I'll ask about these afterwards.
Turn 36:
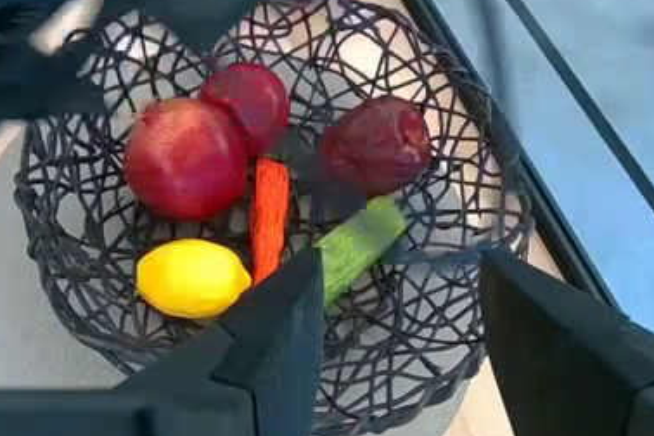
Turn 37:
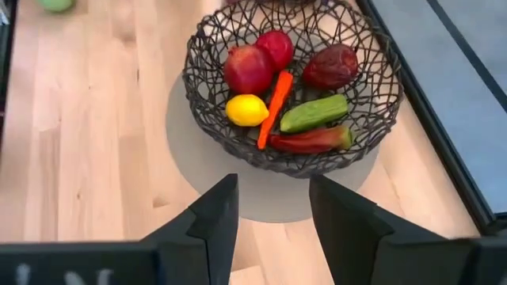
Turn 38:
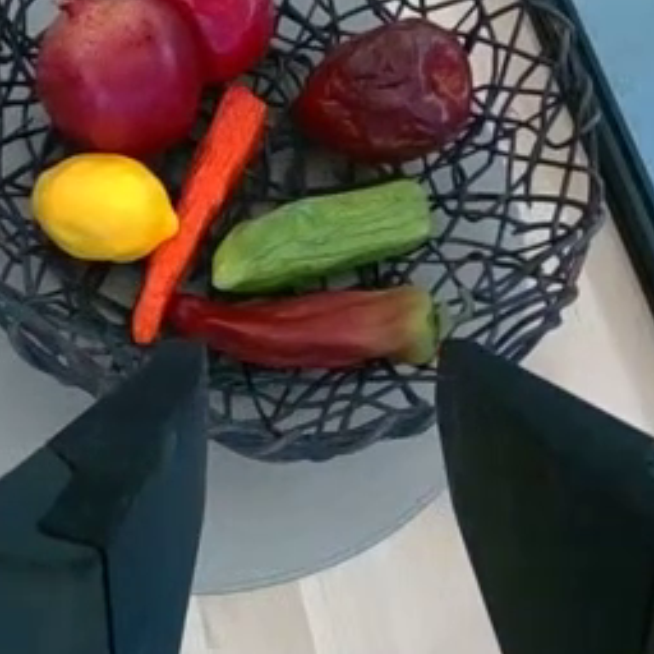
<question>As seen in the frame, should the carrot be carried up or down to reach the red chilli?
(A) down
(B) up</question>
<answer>A</answer>
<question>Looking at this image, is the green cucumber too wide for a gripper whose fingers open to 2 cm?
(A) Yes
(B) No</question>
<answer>A</answer>
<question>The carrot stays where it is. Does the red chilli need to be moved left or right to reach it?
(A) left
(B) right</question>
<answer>A</answer>
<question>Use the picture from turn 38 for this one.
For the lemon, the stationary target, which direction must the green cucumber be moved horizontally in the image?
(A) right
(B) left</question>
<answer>B</answer>
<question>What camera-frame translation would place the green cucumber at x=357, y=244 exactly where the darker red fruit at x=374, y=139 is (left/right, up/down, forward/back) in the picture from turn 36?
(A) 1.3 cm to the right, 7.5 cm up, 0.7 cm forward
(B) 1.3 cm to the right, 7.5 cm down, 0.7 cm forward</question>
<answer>A</answer>
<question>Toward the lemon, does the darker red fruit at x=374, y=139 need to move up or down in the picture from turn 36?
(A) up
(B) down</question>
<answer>B</answer>
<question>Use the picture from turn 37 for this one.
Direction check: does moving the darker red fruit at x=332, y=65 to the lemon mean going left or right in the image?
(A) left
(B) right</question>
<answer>A</answer>
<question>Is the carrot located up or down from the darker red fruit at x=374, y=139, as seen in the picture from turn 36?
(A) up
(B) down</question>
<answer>B</answer>
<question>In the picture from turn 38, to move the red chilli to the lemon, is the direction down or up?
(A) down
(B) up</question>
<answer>B</answer>
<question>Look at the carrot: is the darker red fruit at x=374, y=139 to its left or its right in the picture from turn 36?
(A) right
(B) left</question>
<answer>A</answer>
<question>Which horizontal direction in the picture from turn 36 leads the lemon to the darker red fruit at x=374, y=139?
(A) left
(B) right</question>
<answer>B</answer>
